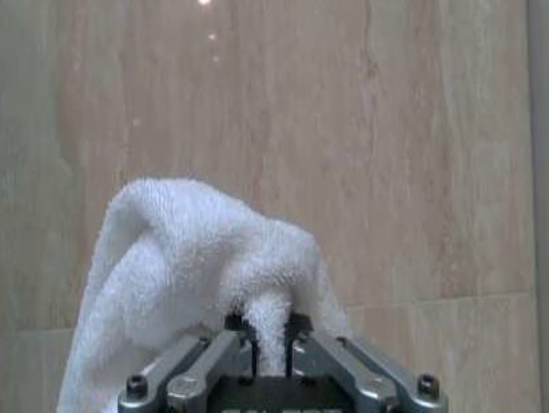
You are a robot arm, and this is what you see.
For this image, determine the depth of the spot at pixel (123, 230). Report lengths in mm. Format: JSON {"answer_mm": 211}
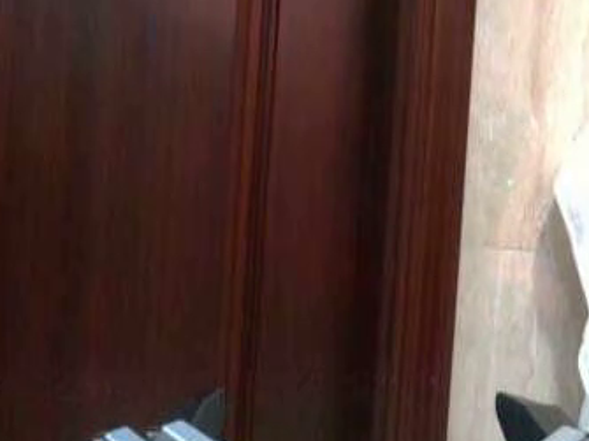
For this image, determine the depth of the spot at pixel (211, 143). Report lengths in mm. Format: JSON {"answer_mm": 632}
